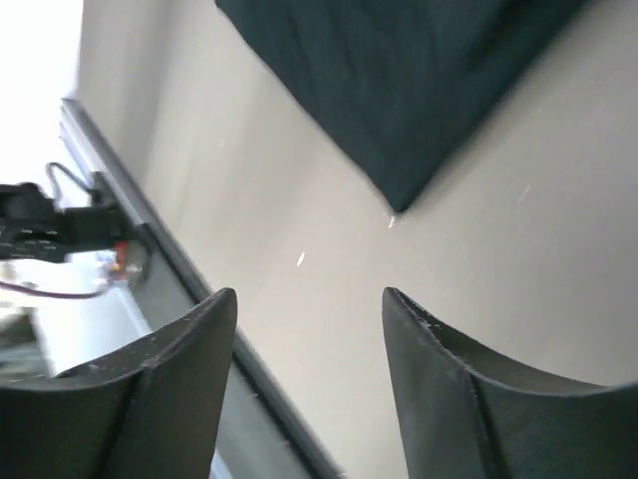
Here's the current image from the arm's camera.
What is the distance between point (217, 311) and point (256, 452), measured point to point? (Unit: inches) 12.9 inches
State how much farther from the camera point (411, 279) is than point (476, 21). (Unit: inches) 2.0 inches
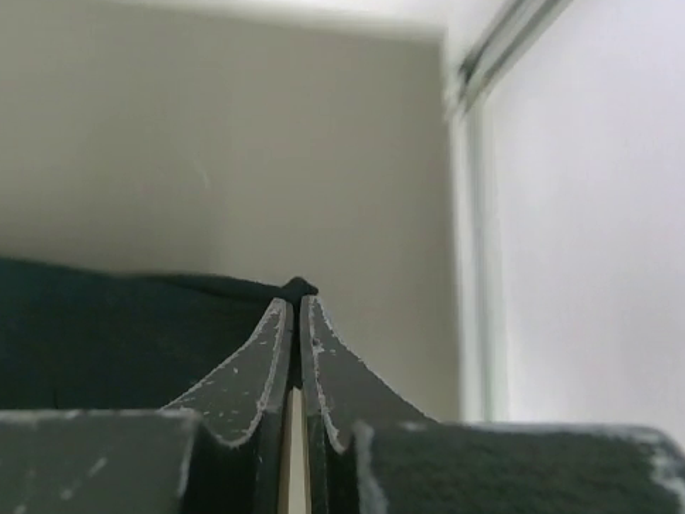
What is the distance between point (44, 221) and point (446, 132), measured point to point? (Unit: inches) 13.2 inches
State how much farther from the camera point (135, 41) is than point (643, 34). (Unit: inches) 3.5 inches
